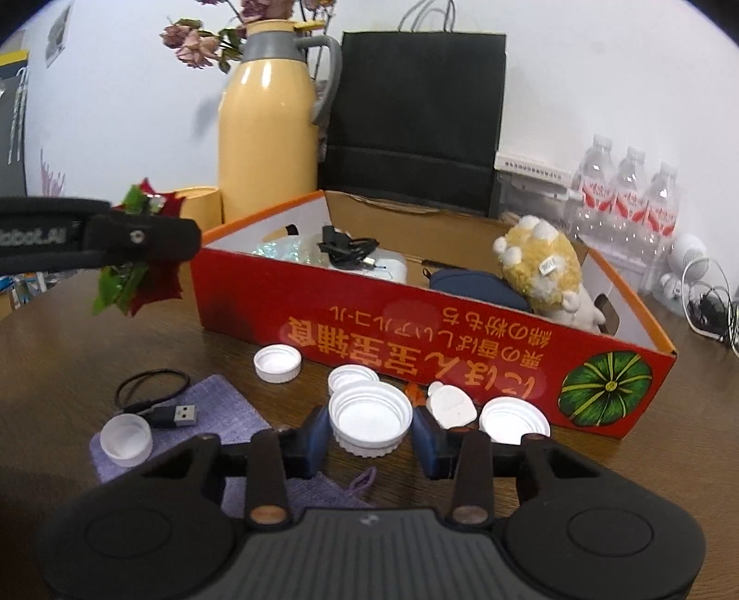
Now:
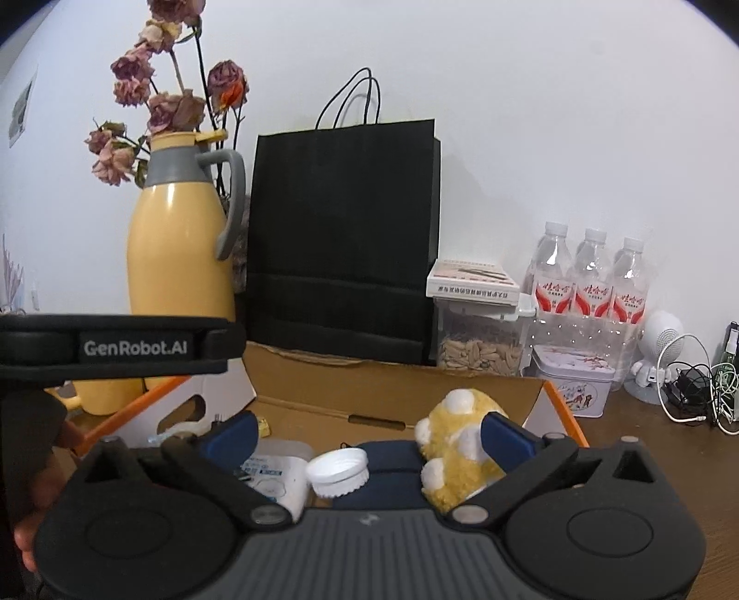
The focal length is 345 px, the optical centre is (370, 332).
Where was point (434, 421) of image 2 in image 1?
[509, 236]
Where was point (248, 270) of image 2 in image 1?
[328, 143]
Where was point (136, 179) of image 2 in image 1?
[219, 63]
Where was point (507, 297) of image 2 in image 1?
[561, 179]
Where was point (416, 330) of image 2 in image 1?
[480, 200]
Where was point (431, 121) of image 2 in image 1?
[503, 36]
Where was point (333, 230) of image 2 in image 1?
[412, 113]
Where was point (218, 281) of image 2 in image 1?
[308, 143]
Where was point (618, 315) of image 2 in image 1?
[651, 225]
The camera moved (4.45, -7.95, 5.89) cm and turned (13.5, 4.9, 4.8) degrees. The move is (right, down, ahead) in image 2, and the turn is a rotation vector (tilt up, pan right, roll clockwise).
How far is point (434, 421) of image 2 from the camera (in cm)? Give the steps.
Same point in image 1: (509, 236)
Lens distortion: too large to triangulate
Depth ≈ 21.4 cm
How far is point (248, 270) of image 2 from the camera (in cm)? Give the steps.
Same point in image 1: (328, 143)
Lens distortion: too large to triangulate
Depth ≈ 46.1 cm
